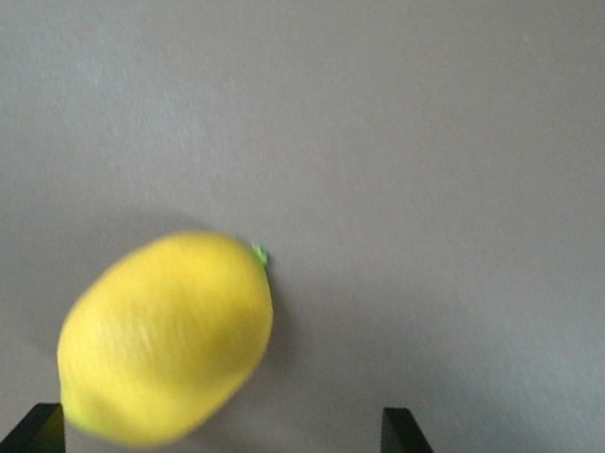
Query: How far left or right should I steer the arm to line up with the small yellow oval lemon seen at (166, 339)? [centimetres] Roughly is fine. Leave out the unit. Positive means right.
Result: -2
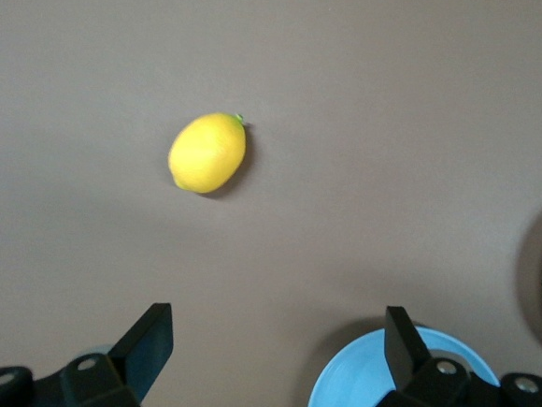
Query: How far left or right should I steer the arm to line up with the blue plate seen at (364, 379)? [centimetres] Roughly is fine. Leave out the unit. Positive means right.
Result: +7
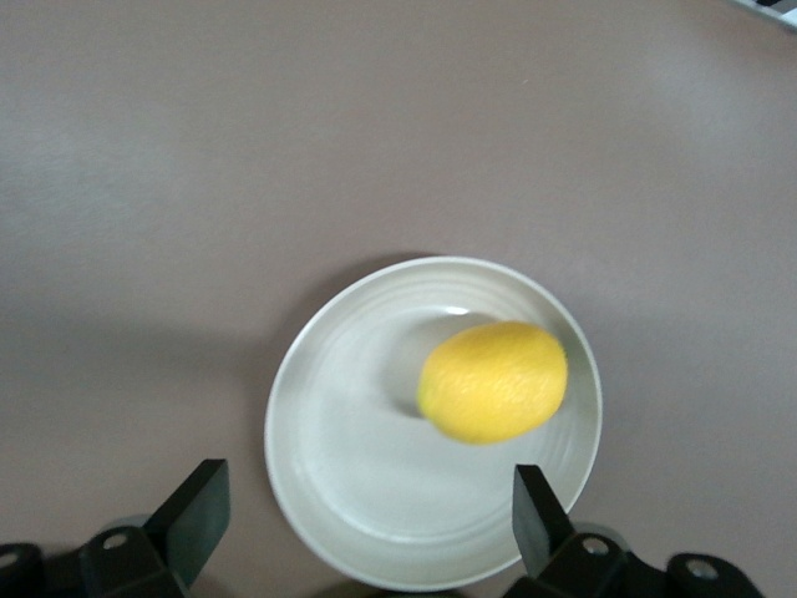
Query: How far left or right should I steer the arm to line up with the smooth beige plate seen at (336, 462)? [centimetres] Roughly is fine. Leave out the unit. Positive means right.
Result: -3
